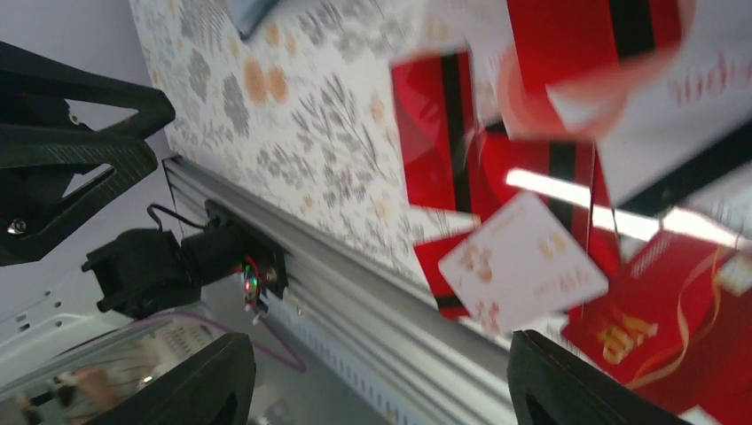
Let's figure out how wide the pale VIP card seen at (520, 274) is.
5.3cm
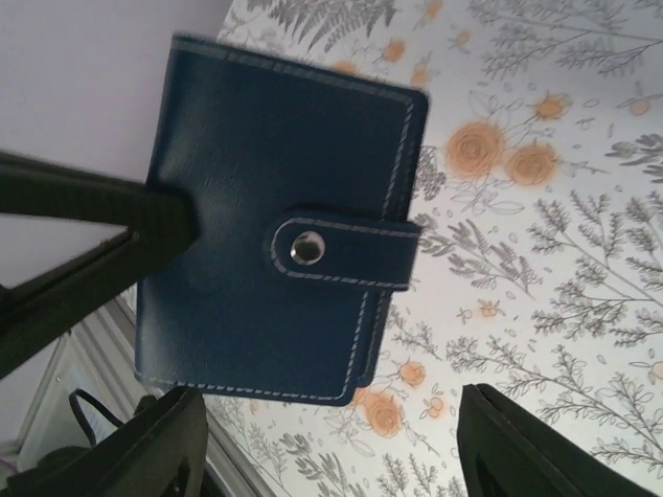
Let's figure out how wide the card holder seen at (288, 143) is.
6.6cm
